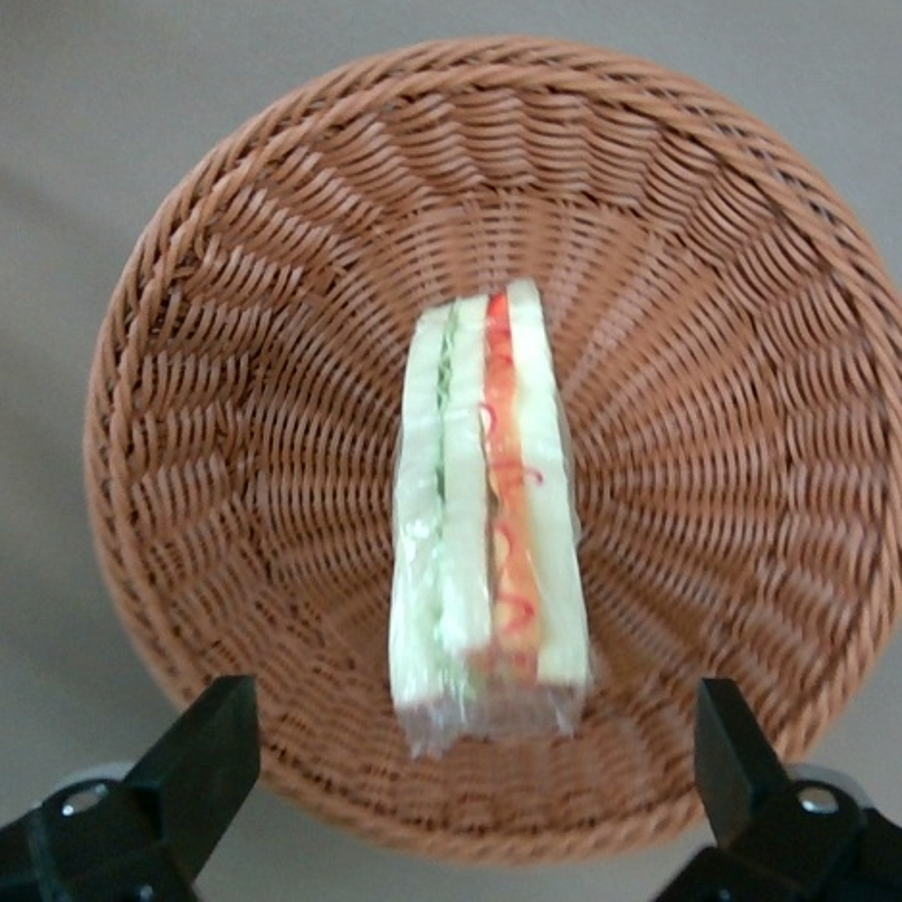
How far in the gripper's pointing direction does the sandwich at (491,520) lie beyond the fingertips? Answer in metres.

0.050 m

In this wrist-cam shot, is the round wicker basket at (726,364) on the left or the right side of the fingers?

right

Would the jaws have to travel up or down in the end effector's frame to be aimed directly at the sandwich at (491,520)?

up

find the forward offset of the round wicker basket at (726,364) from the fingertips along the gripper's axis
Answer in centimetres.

13.5 cm

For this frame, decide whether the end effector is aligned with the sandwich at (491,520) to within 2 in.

yes

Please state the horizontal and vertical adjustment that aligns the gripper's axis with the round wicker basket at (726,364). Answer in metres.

right by 0.085 m; up by 0.064 m

